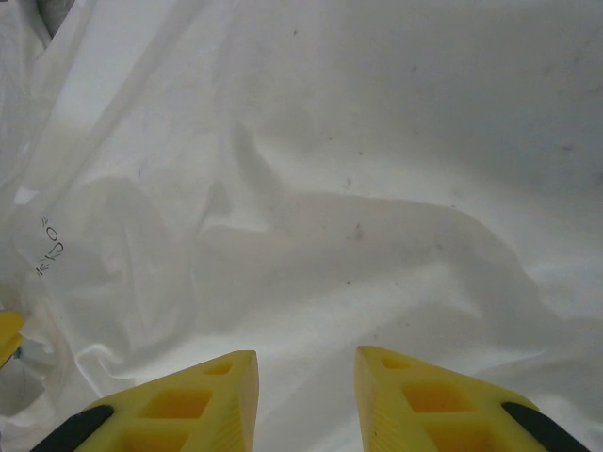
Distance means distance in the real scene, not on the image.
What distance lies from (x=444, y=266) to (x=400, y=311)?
0.028 metres

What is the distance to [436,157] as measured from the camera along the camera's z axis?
0.145m

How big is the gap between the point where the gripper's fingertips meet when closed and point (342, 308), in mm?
85

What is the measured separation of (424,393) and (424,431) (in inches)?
0.64

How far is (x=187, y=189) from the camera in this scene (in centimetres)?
23.0

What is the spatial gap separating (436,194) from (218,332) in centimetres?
15.5

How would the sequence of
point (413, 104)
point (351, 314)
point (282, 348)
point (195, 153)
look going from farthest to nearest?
point (195, 153), point (282, 348), point (351, 314), point (413, 104)

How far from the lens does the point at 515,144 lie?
0.129 metres

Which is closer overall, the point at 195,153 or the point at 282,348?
the point at 282,348

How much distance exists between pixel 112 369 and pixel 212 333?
0.459 feet

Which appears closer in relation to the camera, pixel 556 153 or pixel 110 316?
pixel 556 153

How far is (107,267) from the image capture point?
0.978 ft

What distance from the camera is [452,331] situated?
147mm

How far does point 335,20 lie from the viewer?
0.165m

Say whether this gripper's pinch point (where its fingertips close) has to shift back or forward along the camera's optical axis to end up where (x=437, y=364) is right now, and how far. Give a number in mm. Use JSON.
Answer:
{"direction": "forward", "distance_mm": 59}

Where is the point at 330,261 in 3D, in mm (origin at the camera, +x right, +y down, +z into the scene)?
(13, 17, 177)

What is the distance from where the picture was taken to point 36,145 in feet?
1.175

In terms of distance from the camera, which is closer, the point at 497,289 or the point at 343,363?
the point at 497,289

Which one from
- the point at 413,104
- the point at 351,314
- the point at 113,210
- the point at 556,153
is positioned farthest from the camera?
the point at 113,210

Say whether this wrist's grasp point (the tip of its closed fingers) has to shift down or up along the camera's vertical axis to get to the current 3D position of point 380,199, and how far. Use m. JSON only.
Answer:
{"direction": "up", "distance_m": 0.047}

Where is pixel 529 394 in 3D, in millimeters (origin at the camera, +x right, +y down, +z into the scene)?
(83, 62, 133)

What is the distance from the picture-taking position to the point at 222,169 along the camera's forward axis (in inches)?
8.25

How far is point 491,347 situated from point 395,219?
6.2 cm

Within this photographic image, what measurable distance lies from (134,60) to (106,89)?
1.62 inches

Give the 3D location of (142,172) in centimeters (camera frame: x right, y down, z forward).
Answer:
(-11.3, -3.8, 25.8)

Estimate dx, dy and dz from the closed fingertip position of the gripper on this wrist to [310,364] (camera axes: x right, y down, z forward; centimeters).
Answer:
(0.3, 3.6, 9.6)

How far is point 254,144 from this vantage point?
0.640 feet
